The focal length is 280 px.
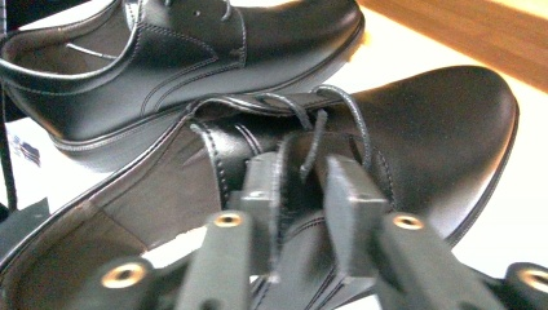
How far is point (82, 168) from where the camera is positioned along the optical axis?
0.773ft

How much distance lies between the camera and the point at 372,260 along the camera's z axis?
71 mm

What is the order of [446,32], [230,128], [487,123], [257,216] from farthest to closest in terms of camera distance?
[446,32] → [487,123] → [230,128] → [257,216]

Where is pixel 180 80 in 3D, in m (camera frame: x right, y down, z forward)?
(-0.064, -0.051, 0.192)

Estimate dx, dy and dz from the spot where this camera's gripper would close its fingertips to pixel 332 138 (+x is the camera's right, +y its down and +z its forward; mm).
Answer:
(14, -13, -5)

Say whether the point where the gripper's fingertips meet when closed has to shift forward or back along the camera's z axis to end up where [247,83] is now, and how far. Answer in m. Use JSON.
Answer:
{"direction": "forward", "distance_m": 0.103}

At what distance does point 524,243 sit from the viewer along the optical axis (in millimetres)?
159

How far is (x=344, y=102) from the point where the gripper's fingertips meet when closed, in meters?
0.04

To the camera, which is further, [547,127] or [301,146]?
[547,127]

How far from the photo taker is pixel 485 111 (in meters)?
0.16

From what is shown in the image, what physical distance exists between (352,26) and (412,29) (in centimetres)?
7.3

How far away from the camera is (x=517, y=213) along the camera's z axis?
0.552ft

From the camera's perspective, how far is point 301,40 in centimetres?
22.6

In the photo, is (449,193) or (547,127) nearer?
(449,193)

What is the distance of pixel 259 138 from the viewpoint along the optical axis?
10.2 centimetres

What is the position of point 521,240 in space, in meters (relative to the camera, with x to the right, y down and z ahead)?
(0.142, 0.049, 0.160)

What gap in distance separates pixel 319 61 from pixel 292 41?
32 millimetres

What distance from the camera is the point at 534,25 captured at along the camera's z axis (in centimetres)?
25.6

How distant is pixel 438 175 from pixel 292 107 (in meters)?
0.07

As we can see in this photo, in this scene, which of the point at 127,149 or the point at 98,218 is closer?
the point at 98,218

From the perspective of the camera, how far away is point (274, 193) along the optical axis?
7.8 cm

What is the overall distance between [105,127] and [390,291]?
0.20 m

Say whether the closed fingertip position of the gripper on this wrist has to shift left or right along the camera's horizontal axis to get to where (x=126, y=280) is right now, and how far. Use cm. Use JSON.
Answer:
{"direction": "left", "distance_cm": 3.6}

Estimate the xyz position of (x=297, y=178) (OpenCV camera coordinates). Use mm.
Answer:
(8, 8, 95)

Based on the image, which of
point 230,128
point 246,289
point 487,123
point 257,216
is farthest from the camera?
point 487,123

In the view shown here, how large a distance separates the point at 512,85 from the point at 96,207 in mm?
292

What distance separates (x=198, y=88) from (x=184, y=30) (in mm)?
39
